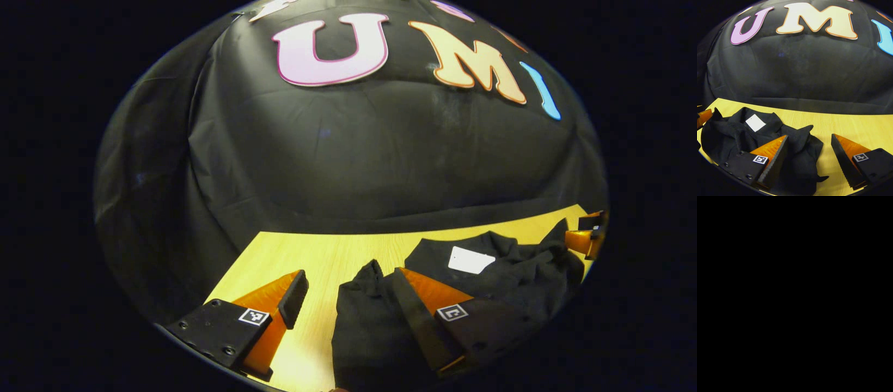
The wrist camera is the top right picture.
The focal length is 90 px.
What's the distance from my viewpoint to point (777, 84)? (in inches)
17.4 in
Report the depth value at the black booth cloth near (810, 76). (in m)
0.394 m
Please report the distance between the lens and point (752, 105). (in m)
0.351 m
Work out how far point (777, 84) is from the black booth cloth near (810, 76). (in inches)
6.6 in
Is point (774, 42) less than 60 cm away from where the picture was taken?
yes
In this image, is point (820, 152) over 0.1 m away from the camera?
yes
